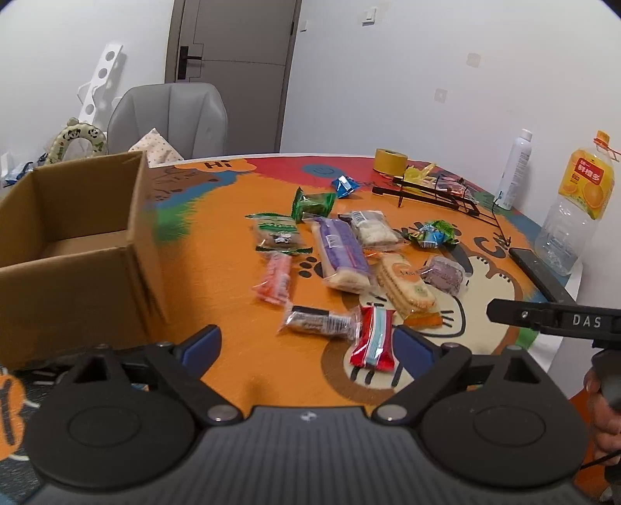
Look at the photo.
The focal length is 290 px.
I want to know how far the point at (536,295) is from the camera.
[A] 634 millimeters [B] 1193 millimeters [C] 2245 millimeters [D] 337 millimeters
D

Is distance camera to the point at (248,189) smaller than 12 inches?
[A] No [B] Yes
A

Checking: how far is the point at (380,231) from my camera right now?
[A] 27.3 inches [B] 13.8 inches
B

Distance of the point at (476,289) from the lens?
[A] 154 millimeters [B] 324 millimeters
B

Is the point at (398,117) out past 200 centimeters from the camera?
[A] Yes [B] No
B

